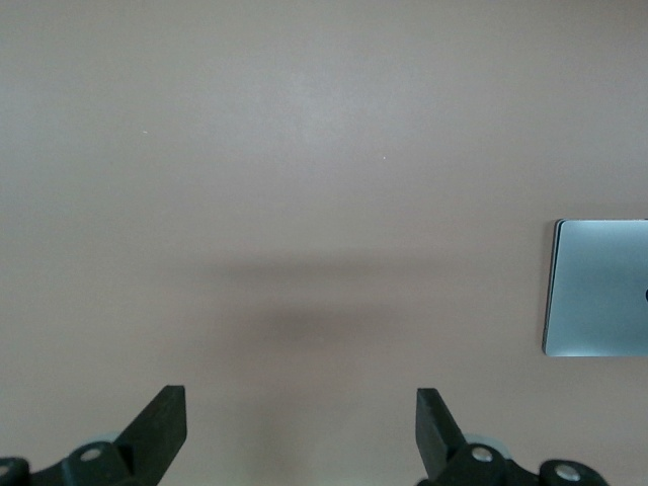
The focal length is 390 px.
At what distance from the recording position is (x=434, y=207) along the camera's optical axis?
21.78 inches

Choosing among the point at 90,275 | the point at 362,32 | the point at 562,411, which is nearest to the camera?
the point at 362,32

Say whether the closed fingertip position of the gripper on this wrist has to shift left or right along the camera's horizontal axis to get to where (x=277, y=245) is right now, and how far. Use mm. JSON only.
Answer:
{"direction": "left", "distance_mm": 60}

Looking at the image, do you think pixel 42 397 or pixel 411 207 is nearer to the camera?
pixel 411 207

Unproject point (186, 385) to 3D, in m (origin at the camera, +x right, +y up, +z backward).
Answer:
(-0.215, -0.211, -0.597)

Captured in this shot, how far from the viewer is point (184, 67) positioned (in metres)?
0.514

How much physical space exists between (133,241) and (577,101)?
0.647 meters

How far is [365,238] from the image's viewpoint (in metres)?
0.560

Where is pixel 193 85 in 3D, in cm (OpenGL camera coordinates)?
(-17.7, 21.6, -51.9)

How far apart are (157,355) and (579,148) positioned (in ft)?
2.229

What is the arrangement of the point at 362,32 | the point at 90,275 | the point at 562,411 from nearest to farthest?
the point at 362,32 < the point at 90,275 < the point at 562,411

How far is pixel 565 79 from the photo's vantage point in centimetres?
52.4

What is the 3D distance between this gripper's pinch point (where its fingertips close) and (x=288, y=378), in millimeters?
457

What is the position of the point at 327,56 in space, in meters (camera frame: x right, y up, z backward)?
(0.001, 0.252, -0.514)

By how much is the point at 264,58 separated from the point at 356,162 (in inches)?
7.19

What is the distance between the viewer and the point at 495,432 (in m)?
0.619

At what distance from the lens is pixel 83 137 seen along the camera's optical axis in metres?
0.529

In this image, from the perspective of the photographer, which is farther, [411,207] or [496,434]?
[496,434]

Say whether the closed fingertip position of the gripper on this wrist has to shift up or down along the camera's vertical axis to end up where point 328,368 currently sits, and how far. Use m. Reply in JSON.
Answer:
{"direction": "down", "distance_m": 0.121}

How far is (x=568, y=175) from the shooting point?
1.799ft

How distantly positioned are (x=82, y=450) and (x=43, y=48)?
596 millimetres

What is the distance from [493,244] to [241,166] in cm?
37.5

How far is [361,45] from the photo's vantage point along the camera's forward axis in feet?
1.681

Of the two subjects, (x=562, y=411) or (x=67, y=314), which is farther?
(x=562, y=411)

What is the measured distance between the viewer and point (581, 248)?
563 mm

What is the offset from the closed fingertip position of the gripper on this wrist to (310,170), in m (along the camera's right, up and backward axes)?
(-0.013, 0.168, -0.377)

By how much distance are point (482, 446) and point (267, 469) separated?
61.4 centimetres
